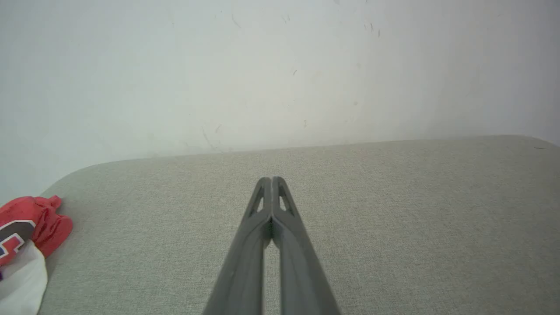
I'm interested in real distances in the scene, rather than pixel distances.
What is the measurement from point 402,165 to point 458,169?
89 mm

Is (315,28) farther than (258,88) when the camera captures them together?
No

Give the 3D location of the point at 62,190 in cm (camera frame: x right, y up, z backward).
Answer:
(-39.1, -6.6, -37.6)

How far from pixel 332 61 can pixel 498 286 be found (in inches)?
17.61

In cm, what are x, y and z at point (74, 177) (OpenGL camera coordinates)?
(-40.8, -4.8, -41.9)

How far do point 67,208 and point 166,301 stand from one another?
0.261 metres

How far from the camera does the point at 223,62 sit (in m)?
0.470

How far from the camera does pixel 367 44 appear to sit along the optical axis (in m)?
0.460

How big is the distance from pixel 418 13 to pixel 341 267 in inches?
20.04

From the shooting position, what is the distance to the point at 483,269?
204 mm

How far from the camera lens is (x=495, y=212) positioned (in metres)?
0.262

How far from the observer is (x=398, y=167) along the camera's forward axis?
0.355 meters

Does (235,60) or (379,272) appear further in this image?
(235,60)

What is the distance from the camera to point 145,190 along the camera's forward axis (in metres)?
0.341

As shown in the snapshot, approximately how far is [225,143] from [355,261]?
1.480ft

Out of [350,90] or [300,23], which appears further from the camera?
[350,90]

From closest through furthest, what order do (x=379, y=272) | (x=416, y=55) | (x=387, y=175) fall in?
(x=379, y=272) → (x=387, y=175) → (x=416, y=55)

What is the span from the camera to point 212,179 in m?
0.356

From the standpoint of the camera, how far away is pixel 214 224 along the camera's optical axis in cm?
26.9

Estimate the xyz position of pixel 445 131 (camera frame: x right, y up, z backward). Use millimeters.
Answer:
(469, 64, -593)

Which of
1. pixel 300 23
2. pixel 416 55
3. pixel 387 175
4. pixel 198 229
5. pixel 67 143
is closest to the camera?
pixel 198 229

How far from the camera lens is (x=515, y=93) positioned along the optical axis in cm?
53.7

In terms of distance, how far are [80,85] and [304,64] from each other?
0.516 metres
